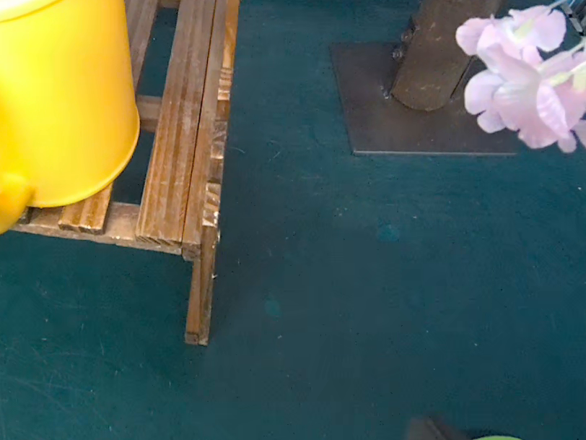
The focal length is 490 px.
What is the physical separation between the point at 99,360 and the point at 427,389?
0.765 ft

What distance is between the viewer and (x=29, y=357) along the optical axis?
33.1 centimetres

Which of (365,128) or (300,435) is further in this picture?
(365,128)

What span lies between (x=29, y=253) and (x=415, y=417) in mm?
309

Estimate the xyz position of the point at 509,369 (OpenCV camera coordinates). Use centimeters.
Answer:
(14.2, 9.7, 41.2)

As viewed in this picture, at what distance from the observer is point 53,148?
19.8 centimetres

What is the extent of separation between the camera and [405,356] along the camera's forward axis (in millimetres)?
399

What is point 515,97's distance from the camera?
204 mm

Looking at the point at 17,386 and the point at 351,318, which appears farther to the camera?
the point at 351,318

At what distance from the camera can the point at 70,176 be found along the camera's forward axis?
0.718 ft

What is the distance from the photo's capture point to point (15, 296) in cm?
34.9

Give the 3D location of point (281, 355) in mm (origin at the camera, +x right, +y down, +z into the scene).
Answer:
(-13, 92, 377)

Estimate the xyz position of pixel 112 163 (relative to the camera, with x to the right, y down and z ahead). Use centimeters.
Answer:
(-9.3, -2.7, 23.7)

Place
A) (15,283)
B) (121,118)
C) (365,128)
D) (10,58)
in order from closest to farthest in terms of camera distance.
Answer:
(10,58), (121,118), (15,283), (365,128)

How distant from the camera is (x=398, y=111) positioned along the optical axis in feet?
1.687

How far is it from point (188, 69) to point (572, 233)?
1.139ft

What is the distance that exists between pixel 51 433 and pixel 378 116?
1.271 feet

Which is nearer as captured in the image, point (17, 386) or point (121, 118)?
point (121, 118)

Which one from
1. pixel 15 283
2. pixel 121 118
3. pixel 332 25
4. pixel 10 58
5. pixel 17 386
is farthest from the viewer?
pixel 332 25

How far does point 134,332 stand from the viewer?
1.180 ft

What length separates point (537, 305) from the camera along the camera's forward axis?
0.442m

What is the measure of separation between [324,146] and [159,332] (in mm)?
227

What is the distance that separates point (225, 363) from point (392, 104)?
29.1 cm
